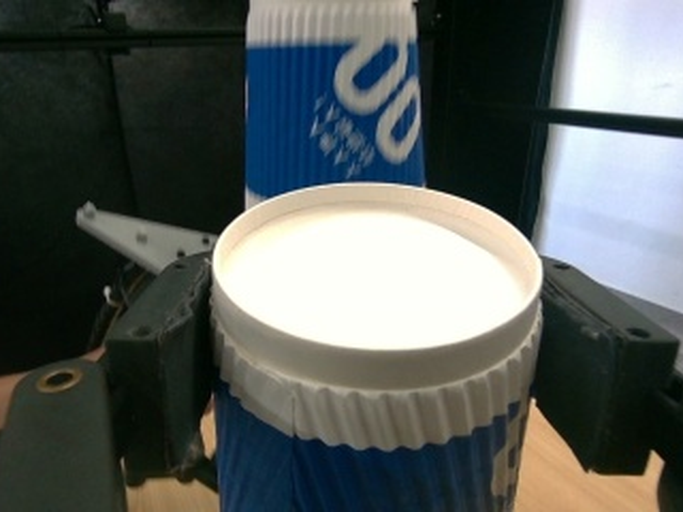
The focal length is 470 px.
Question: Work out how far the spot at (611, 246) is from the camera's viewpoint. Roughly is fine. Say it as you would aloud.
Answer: one hundred seventy-three centimetres

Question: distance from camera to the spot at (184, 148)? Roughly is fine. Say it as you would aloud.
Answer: one hundred twenty-six centimetres

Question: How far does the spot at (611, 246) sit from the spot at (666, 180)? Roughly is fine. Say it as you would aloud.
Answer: twenty-nine centimetres

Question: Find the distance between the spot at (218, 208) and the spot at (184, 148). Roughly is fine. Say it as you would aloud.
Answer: twenty centimetres

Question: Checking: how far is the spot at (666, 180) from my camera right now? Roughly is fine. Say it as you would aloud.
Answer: one hundred fifty-three centimetres

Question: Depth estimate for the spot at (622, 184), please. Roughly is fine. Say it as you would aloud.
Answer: one hundred sixty-four centimetres

